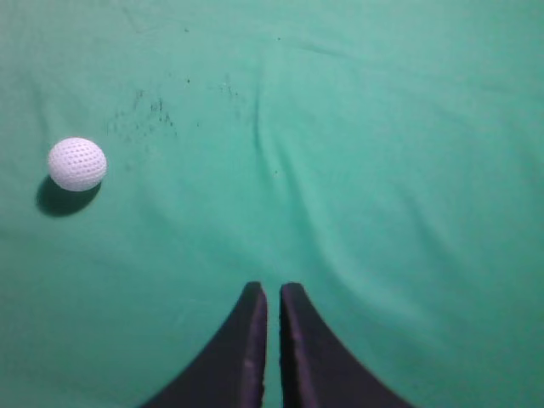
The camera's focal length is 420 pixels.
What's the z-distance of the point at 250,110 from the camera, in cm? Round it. roughly 36 centimetres
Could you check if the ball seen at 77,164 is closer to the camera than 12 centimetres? no
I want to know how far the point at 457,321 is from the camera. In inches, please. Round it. roughly 12 inches
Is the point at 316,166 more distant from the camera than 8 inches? yes
